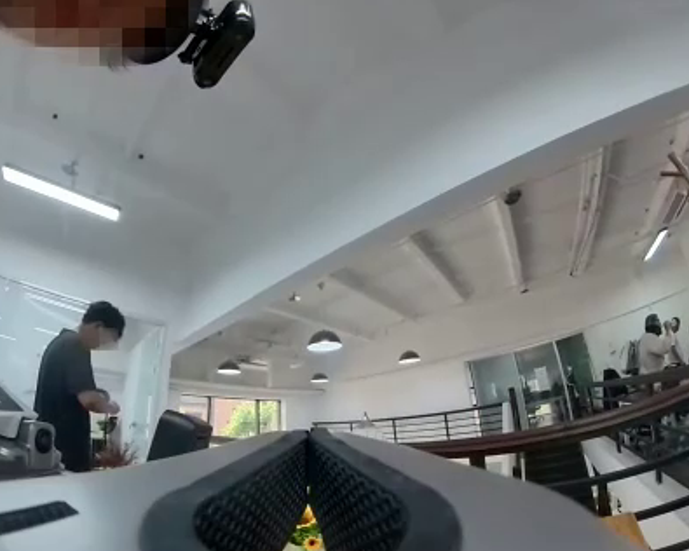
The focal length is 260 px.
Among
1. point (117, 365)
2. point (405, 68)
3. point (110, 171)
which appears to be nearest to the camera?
point (405, 68)

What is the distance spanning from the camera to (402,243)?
4006 mm

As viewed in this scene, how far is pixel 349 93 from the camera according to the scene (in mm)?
2271

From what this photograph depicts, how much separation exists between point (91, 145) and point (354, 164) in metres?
2.850

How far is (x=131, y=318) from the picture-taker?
2731mm

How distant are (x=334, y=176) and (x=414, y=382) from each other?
17.746ft

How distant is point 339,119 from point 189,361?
223.20 inches

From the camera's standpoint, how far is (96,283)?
2.517 meters

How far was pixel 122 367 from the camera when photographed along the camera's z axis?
10.306ft

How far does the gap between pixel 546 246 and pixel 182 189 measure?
5773 mm

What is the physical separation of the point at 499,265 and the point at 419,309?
209.3 cm

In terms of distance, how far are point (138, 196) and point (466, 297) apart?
649.7 centimetres

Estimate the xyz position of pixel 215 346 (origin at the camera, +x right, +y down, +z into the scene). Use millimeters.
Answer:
(-3085, 1677, 5696)

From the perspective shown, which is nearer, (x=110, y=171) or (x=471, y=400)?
(x=110, y=171)

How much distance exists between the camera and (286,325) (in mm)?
6181

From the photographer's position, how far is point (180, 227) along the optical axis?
322.8 cm

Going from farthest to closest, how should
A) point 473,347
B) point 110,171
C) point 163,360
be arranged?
point 473,347
point 163,360
point 110,171

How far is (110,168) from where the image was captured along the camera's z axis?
226.6 cm

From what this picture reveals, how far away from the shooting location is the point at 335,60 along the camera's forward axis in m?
2.003

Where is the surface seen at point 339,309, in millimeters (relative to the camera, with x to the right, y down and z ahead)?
(-107, 738, 5688)

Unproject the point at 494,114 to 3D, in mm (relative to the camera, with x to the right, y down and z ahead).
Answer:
(861, -919, 1314)

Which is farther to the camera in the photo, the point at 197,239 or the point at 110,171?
the point at 197,239

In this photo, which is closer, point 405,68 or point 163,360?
point 405,68
